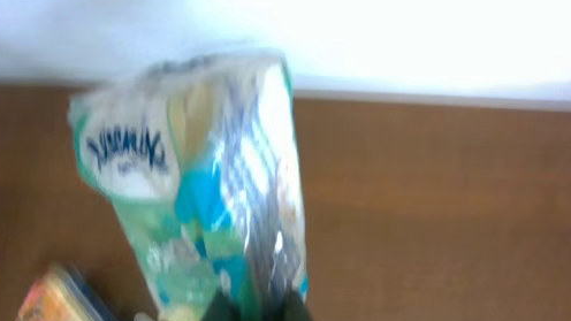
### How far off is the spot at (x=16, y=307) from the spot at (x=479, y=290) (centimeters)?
48

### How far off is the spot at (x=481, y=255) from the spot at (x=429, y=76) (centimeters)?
21

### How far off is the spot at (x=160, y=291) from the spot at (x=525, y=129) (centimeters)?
48

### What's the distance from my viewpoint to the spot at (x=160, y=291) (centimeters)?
9

